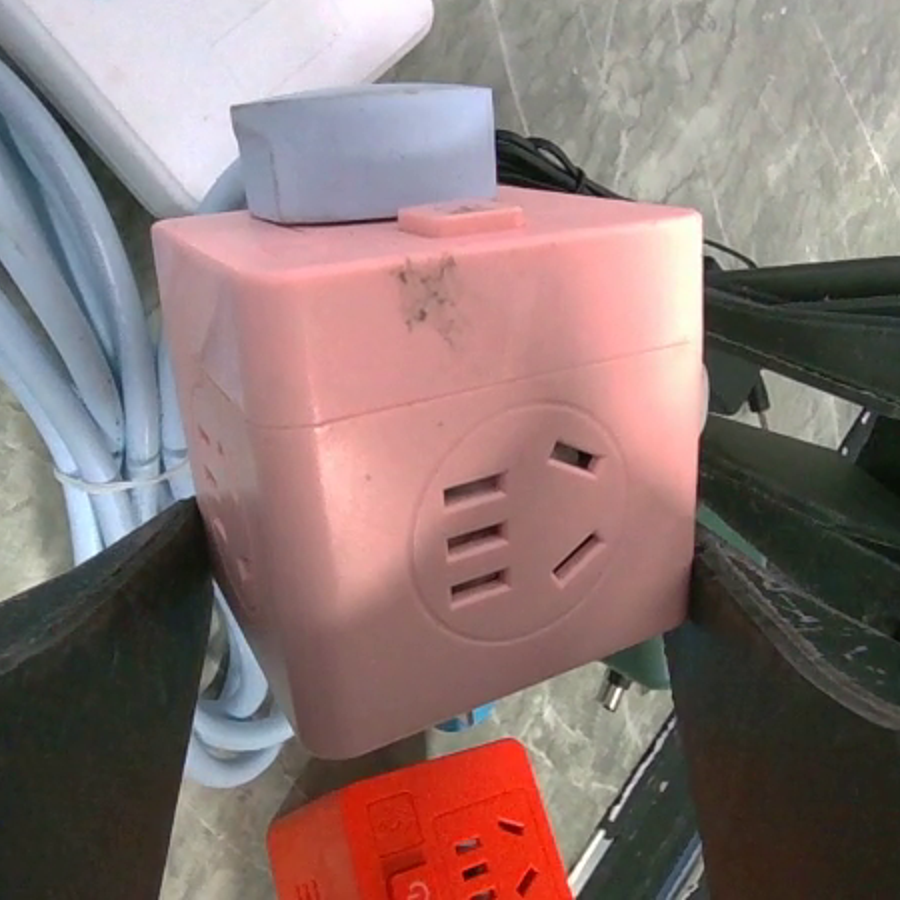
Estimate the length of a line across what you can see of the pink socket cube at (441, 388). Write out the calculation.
Physical size ≈ 6.0 cm
Endpoints: (425, 206), (470, 706)
Size in pixels = sqrt((470 - 425)^2 + (706 - 206)^2) = 502 px
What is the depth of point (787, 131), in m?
0.337
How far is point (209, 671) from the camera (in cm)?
23.1
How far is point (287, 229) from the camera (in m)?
0.106
